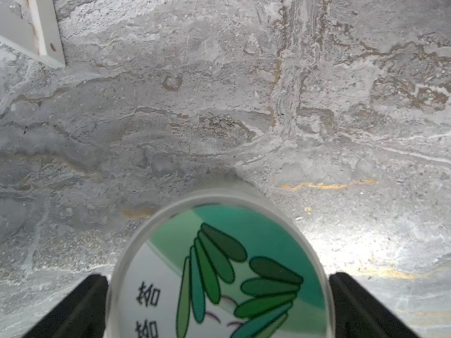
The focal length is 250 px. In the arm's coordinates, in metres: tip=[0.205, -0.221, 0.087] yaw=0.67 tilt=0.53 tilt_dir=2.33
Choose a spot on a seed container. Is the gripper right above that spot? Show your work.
Seed container: at (221, 298)
Where the gripper would land: (219, 289)
Offset right in the picture ≈ 0.001 m
Offset up in the picture ≈ 0.001 m
Picture right, in the arm's axes = (cos(yaw), sin(yaw)) = (cos(0.67), sin(0.67)) = (0.784, 0.621)
Picture up, in the arm's axes = (-sin(yaw), cos(yaw)) = (-0.621, 0.784)
Move = offset right × picture right + offset up × picture up = 0.001 × (0.784, 0.621) + 0.001 × (-0.621, 0.784) = (0.000, 0.001) m
New position = tip + move = (0.205, -0.221) + (0.000, 0.001) = (0.205, -0.220) m
Length of the move = √(0.000² + 0.001²) = 0.001 m
Lined up (within 0.02 m)? 0.001 < 0.02, so yes
